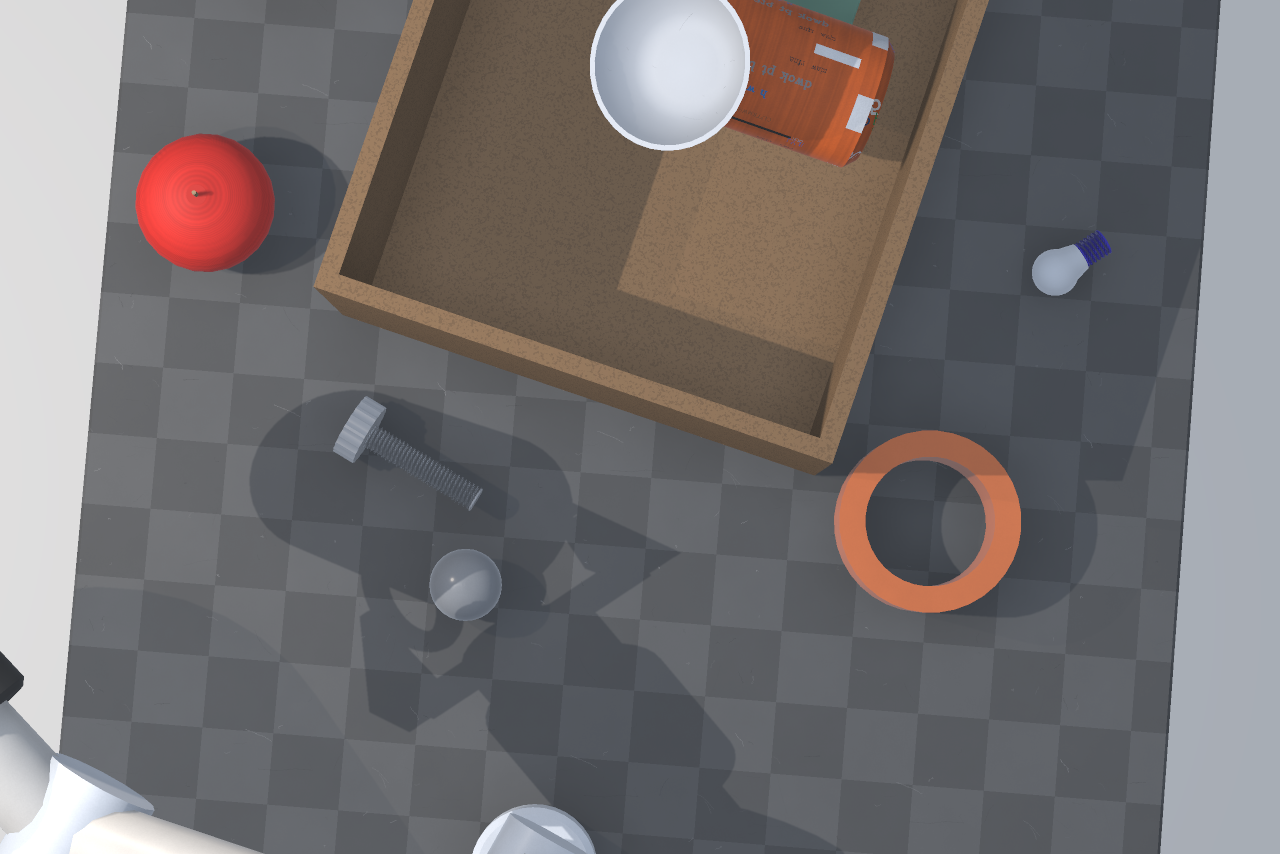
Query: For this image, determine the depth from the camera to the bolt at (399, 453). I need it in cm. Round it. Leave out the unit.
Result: 183
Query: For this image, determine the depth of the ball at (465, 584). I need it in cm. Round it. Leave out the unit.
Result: 181
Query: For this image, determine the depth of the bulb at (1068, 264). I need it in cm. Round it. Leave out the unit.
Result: 184
